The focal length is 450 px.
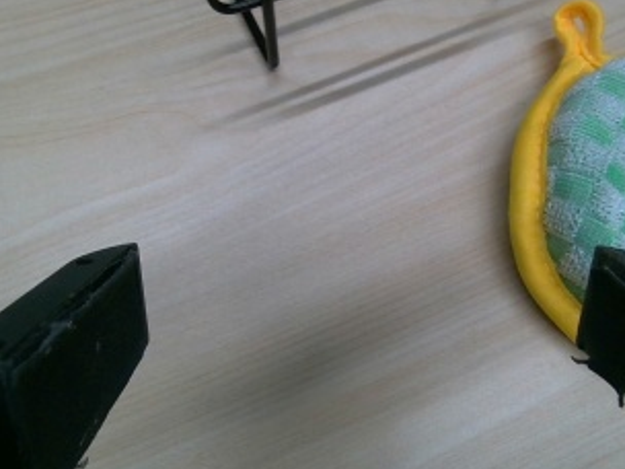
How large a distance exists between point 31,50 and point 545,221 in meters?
0.20

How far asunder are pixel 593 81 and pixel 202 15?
0.493 ft

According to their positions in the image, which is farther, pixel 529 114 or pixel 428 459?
pixel 529 114

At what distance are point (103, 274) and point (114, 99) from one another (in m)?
0.12

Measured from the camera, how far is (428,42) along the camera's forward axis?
0.605 feet

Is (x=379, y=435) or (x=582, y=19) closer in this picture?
(x=379, y=435)

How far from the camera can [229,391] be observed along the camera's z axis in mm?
143

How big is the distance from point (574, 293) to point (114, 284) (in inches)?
5.26

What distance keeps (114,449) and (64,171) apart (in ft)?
0.32

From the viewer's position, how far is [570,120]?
0.14 meters

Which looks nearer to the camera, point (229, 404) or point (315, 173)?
point (229, 404)

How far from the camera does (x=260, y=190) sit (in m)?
0.16

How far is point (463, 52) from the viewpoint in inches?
7.23

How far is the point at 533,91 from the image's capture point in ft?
0.59

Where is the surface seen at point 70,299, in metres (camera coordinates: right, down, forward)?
(-0.038, 0.010, 0.070)

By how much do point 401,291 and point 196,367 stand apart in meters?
0.07

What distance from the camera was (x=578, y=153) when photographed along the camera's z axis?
13.8cm

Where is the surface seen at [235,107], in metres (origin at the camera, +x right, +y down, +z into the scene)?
(-0.030, -0.049, 0.173)

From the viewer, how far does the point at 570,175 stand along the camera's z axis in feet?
0.45

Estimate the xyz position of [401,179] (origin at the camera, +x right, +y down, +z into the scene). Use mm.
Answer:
(33, -20, 167)

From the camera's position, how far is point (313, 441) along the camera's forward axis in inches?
5.52
